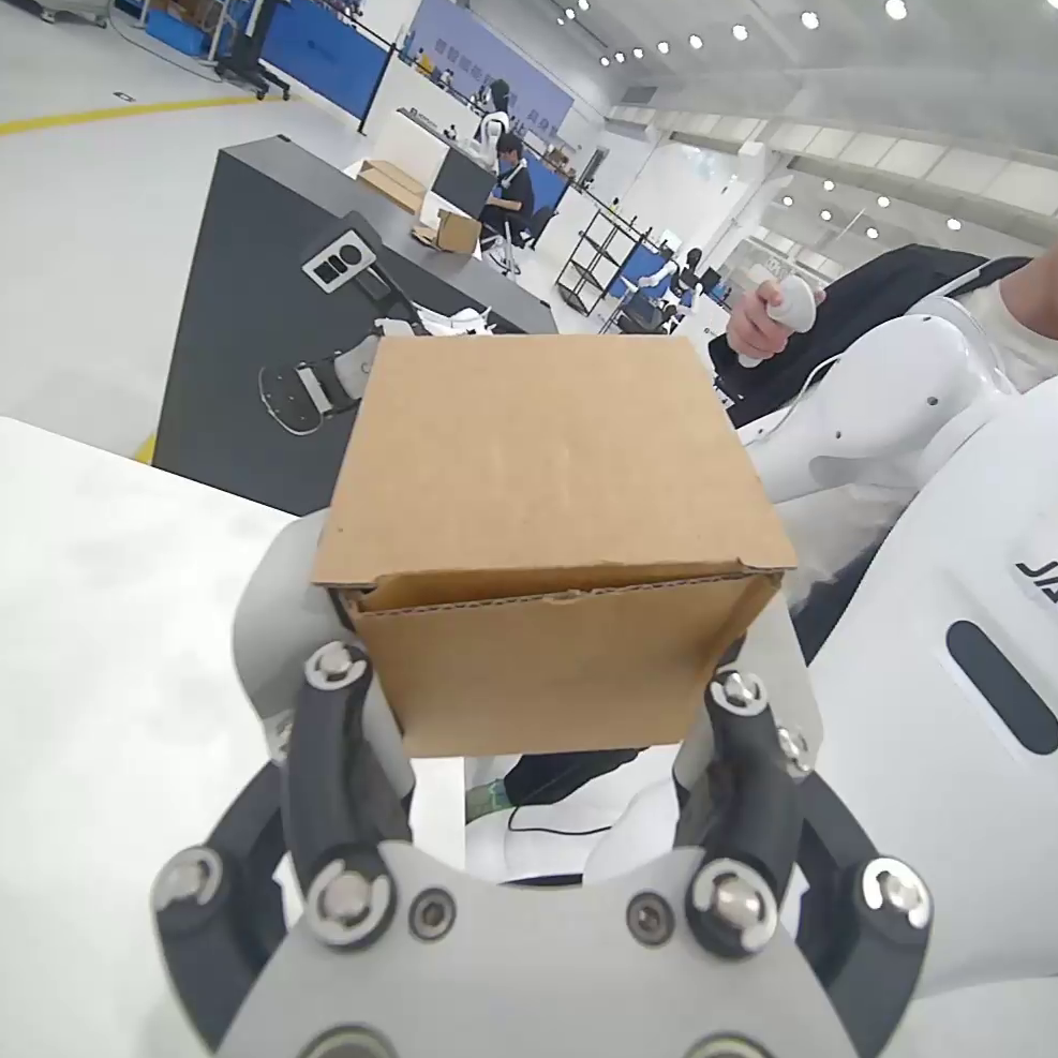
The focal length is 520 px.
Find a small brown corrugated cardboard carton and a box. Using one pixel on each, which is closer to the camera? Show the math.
Small brown corrugated cardboard carton: at (550, 541), depth ≈ 8.4 cm
Box: at (455, 232), depth ≈ 119.3 cm
Compare the depths: 8.4 < 119.3
Closer: small brown corrugated cardboard carton
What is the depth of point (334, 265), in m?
0.430
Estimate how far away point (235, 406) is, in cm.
116.1
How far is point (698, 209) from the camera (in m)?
6.308
